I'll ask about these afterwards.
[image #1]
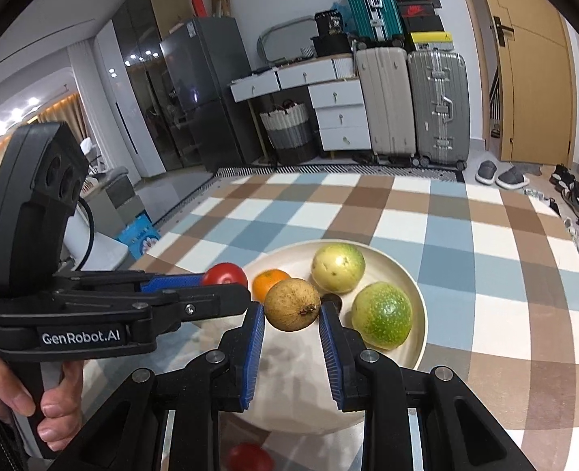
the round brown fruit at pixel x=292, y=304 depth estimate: 5 inches
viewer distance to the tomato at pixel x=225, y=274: 6 inches
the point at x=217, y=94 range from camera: 68 inches
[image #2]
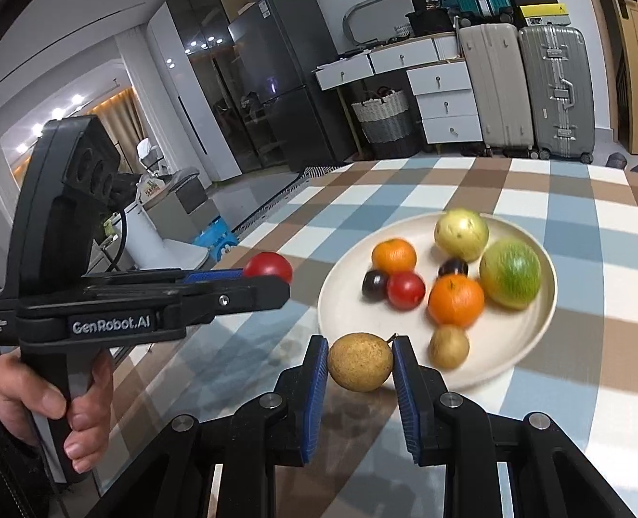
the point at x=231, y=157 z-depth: 118 inches
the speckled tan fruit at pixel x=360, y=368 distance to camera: 4 inches
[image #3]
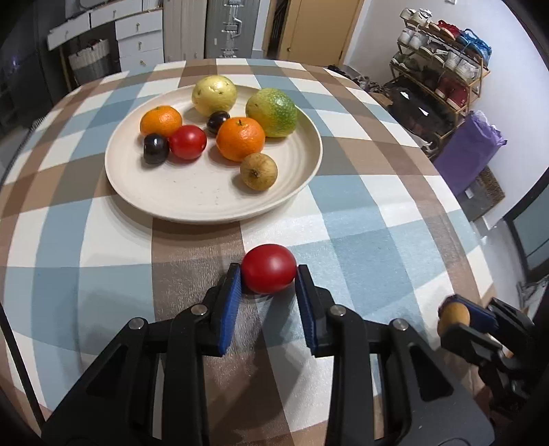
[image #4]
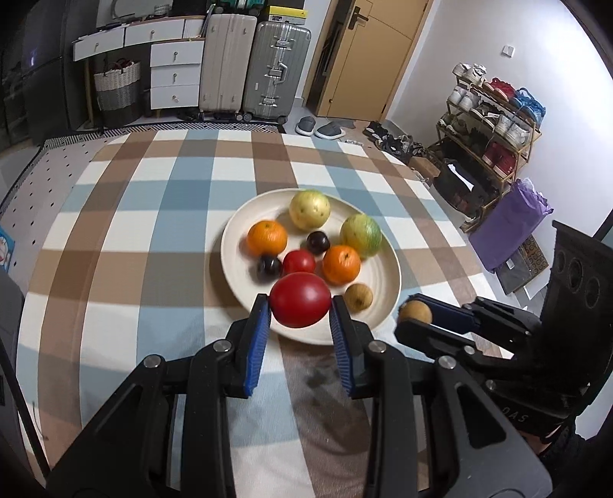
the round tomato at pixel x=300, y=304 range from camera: 4 inches
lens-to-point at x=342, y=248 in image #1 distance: 9 inches
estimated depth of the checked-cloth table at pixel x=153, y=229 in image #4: 9 inches
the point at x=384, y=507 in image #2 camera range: 5 inches
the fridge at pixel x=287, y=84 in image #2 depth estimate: 74 inches
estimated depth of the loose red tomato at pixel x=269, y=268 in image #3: 4 inches
